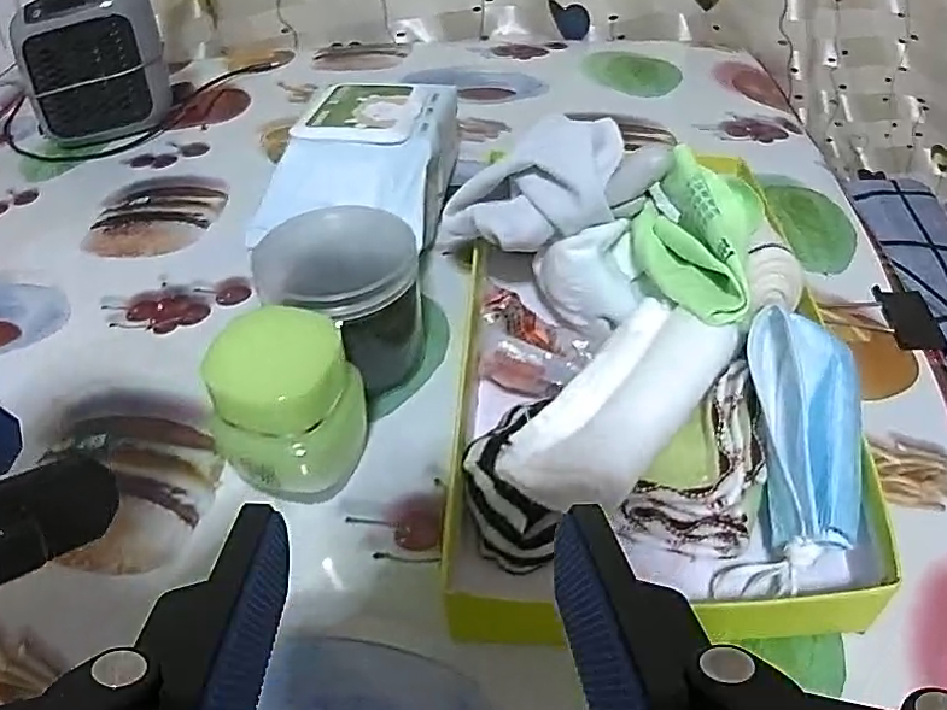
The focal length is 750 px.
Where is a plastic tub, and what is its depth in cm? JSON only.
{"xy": [342, 262], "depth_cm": 30.5}
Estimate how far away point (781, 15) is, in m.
0.59
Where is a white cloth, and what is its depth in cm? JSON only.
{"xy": [542, 191], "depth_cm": 29.9}
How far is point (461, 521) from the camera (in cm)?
25.3
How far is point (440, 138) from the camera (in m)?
0.40
